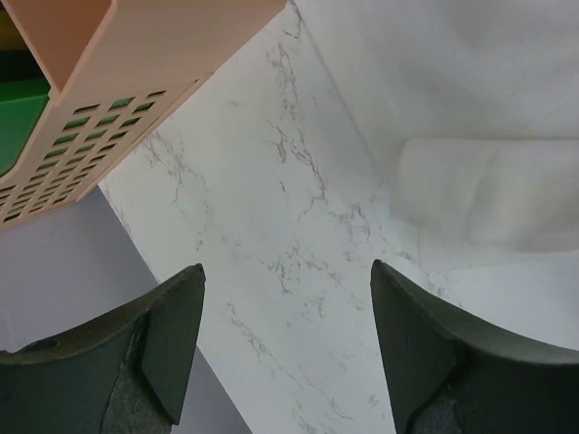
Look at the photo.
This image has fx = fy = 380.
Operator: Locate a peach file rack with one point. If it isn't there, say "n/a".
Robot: 148,59
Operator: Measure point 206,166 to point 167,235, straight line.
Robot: 9.5 cm
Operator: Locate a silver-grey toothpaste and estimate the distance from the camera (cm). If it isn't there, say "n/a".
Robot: n/a
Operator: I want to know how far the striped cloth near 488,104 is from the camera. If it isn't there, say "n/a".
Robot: n/a
